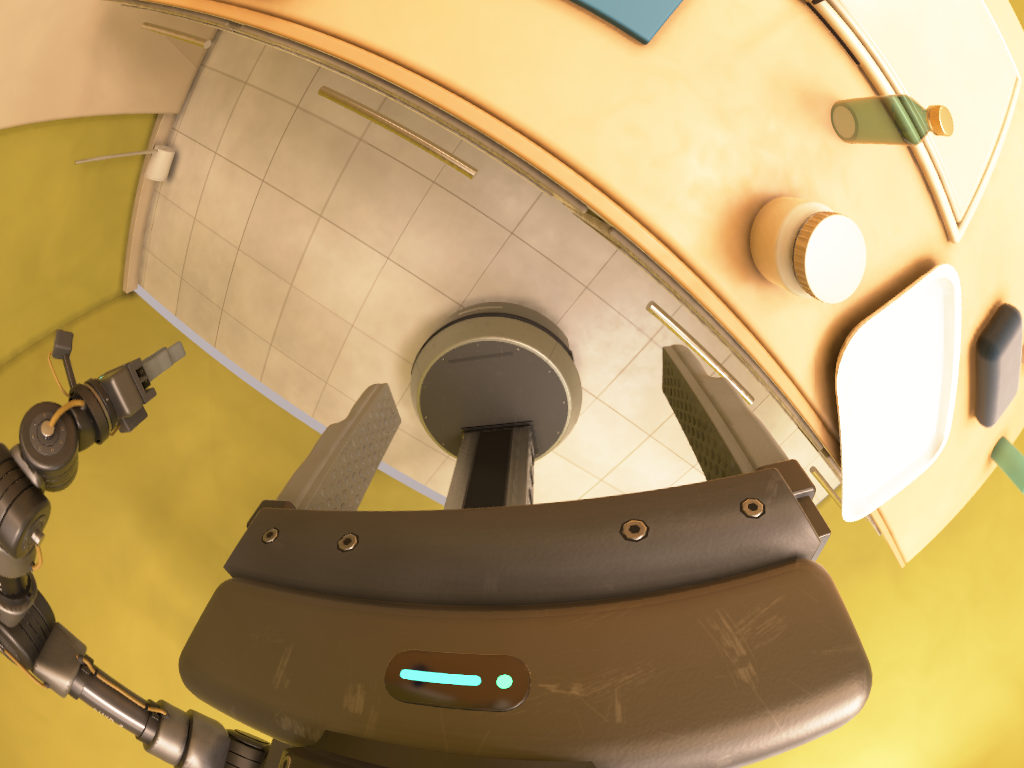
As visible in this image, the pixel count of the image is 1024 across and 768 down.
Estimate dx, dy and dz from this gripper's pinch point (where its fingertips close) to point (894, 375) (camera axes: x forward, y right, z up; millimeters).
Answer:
(169, 486, 12)

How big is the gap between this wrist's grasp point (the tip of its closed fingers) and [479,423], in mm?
1057

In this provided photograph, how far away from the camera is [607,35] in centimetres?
21.0

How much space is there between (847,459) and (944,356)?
0.228 metres

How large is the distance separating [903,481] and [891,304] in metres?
0.361

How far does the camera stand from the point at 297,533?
66mm

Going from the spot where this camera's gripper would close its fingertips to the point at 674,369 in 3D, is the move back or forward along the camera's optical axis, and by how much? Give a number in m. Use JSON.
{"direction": "back", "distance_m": 0.027}

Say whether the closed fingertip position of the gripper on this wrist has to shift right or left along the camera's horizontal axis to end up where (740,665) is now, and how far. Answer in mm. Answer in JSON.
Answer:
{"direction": "right", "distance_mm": 23}

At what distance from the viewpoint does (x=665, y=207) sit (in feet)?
0.914

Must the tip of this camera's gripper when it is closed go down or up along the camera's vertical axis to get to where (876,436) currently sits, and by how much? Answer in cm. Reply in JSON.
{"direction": "down", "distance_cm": 7.3}

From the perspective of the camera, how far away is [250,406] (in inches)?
56.23

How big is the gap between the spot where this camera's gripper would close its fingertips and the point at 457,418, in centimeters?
106.0

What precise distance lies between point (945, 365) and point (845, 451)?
0.230 meters

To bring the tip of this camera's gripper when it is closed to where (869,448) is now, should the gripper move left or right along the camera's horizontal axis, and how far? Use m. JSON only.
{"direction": "right", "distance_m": 0.504}

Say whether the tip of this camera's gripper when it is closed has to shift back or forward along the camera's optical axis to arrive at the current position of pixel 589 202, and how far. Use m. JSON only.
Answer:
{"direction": "forward", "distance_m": 0.131}

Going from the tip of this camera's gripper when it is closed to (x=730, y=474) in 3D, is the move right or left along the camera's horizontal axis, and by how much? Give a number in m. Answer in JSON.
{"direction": "right", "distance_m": 0.050}

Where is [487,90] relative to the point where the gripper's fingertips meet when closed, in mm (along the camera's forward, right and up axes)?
(89, -24, 231)

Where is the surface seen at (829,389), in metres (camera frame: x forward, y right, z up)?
(0.346, 0.373, -0.006)

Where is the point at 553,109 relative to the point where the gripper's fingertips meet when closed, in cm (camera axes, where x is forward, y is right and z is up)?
(9.5, 2.8, 21.5)

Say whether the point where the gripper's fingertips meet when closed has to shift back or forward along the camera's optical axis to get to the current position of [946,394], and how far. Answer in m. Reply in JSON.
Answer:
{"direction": "forward", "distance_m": 0.155}
